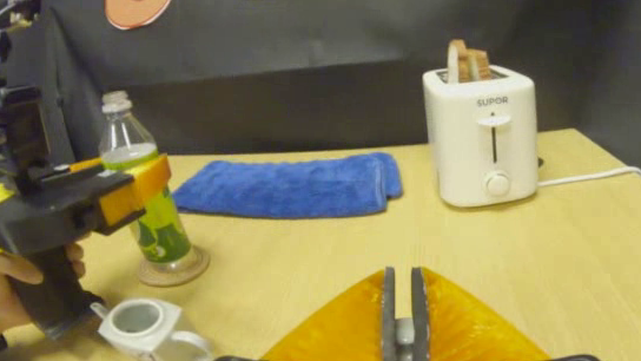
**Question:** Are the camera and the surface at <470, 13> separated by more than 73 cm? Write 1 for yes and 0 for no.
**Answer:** 0

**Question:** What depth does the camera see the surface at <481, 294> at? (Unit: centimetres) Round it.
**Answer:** 28 cm.

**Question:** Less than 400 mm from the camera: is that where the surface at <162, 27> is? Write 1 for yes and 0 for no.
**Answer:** 0

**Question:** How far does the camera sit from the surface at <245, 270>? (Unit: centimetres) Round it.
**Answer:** 40 cm.

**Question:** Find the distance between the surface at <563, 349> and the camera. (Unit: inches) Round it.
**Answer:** 8 in.

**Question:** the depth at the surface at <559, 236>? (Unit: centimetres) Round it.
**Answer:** 32 cm.

